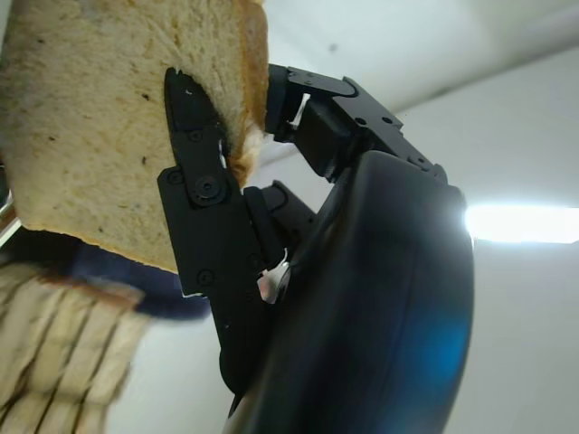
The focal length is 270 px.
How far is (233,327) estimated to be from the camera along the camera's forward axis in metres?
0.069

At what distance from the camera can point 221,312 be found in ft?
0.229
